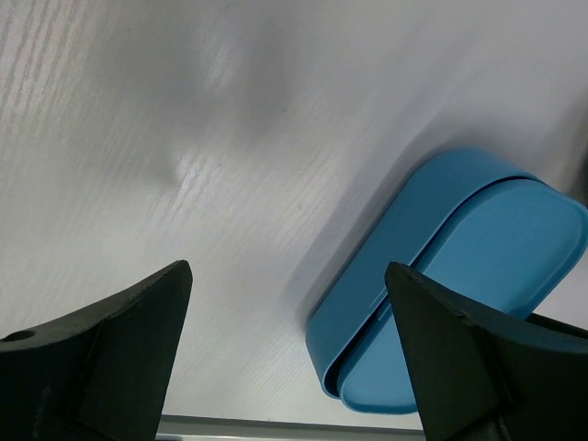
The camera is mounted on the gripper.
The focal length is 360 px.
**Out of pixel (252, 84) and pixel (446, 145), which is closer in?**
pixel (252, 84)

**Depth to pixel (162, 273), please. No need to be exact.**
5 inches

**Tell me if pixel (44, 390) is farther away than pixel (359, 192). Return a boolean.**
false

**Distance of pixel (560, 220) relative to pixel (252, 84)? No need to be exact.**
7 inches

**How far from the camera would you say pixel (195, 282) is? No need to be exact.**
8 inches

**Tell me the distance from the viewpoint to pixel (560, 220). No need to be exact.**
8 inches

